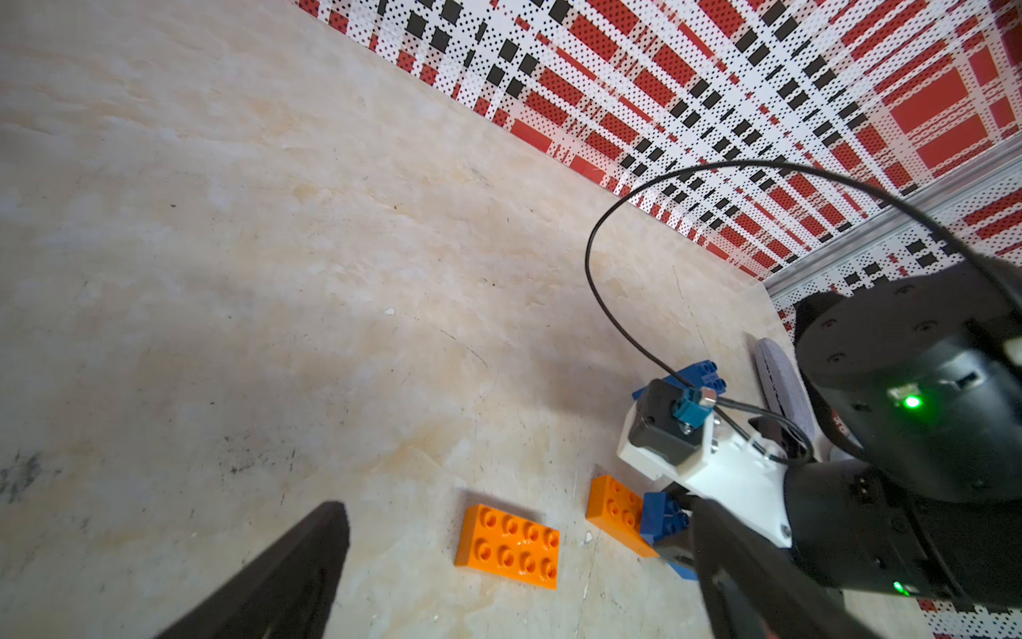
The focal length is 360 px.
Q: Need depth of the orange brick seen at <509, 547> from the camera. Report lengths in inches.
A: around 8.6 inches
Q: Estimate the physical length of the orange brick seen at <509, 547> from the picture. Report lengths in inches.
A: around 2.6 inches
